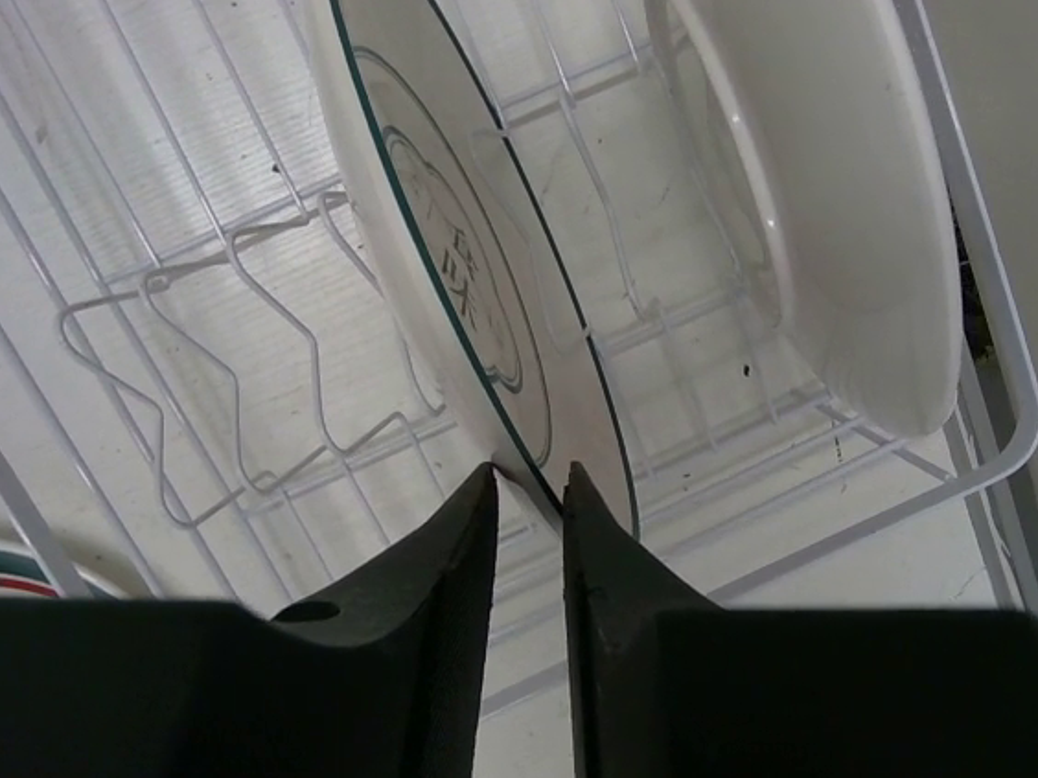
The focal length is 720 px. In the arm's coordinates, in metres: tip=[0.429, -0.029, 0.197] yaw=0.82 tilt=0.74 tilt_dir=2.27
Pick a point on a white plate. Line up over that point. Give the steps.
White plate: at (810, 45)
Going straight down, the gripper lands at: (529, 481)
Offset right in the picture ≈ 0.052 m
Offset up in the picture ≈ 0.084 m
Picture right, in the arm's axes = (cos(yaw), sin(yaw)) = (cos(0.82), sin(0.82)) = (0.682, 0.731)
Picture up, in the arm's axes = (-sin(yaw), cos(yaw)) = (-0.731, 0.682)
Move = offset right · picture right + offset up · picture up = 0.052 · (0.682, 0.731) + 0.084 · (-0.731, 0.682) = (-0.026, 0.095) m
Target = tip + move = (0.429, -0.029) + (-0.026, 0.095) = (0.403, 0.066) m
Length of the move = √((-0.026)² + 0.095²) = 0.098 m
Lined up to begin with (within 0.02 m)? 0.098 ≥ 0.02, so no
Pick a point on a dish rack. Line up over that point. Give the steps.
Dish rack: at (218, 409)
Going straight down, the gripper lands at: (529, 481)
Offset right in the picture ≈ -0.127 m
Offset up in the picture ≈ -0.015 m (measured in the arm's xy plane; from this camera angle, the point appears above the landing spot)
Picture right, in the arm's axes = (cos(yaw), sin(yaw)) = (cos(0.82), sin(0.82)) = (0.682, 0.731)
Picture up, in the arm's axes = (-sin(yaw), cos(yaw)) = (-0.731, 0.682)
Move = offset right · picture right + offset up · picture up = -0.127 · (0.682, 0.731) + (-0.015) · (-0.731, 0.682) = (-0.076, -0.103) m
Target = tip + move = (0.429, -0.029) + (-0.076, -0.103) = (0.353, -0.132) m
Length of the move = √((-0.076)² + (-0.103)²) = 0.128 m
Lined up to begin with (within 0.02 m)? 0.128 ≥ 0.02, so no
